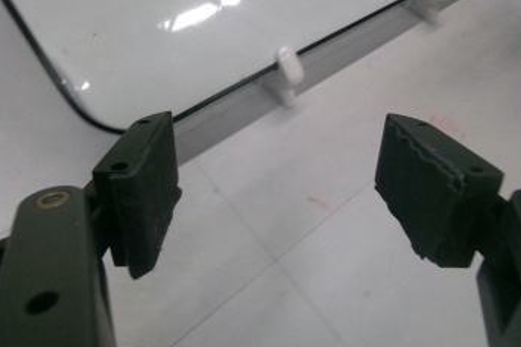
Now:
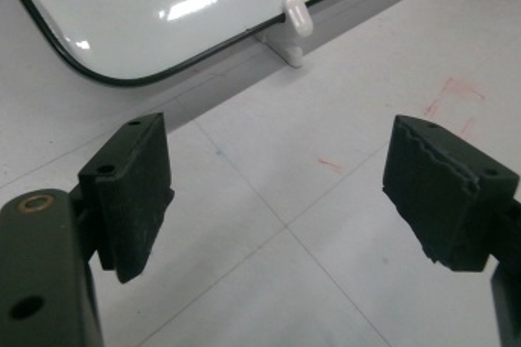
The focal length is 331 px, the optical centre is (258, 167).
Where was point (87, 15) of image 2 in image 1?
[100, 75]
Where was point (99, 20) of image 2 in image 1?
[110, 78]
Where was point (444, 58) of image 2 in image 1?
[428, 97]
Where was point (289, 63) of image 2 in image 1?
[282, 103]
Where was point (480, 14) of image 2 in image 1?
[464, 53]
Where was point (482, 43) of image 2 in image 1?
[465, 82]
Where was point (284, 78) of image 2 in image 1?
[278, 118]
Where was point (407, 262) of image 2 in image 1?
[387, 295]
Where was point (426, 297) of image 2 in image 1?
[403, 328]
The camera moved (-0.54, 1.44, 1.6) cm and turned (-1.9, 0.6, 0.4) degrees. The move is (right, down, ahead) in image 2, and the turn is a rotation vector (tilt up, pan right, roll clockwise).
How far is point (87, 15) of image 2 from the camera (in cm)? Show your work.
Match in image 1: (100, 75)
Lens distortion: small
Without the rotation = (100, 75) rotated by (1.9, -0.6, -0.4) degrees = (93, 64)
Parallax in y = 64 - 15 = 49 px
Pixels from centre = 64 - 167 = -103 px
Depth = (focal length · move down - pixels from centre · move ahead) / parallax = (331 · 1.44 - (-103) · 1.6) / 49 = (476.64 - (-164.8)) / 49 = 641.44 / 49 = 13.1 cm
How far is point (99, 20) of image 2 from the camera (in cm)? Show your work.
Match in image 1: (110, 78)
Lens distortion: small
Without the rotation = (110, 78) rotated by (1.9, -0.6, -0.4) degrees = (104, 67)
Parallax in y = 67 - 20 = 47 px
Pixels from centre = 67 - 167 = -100 px
Depth = (focal length · move down - pixels from centre · move ahead) / parallax = (331 · 1.44 - (-100) · 1.6) / 47 = (476.64 - (-160)) / 47 = 636.64 / 47 = 13.5 cm
